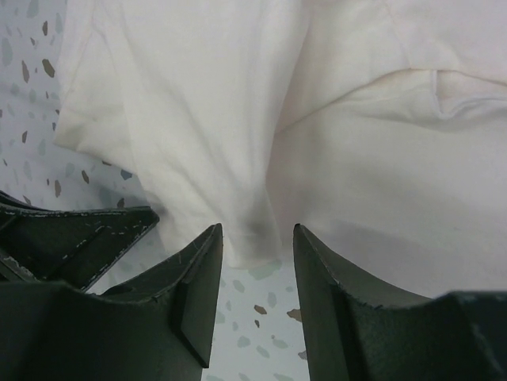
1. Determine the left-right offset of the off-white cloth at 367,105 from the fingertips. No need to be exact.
Right: 6 cm.
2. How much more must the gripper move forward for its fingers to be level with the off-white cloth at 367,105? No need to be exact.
Around 5 cm.
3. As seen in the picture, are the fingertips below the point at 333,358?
No.
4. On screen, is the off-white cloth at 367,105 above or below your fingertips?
Above.
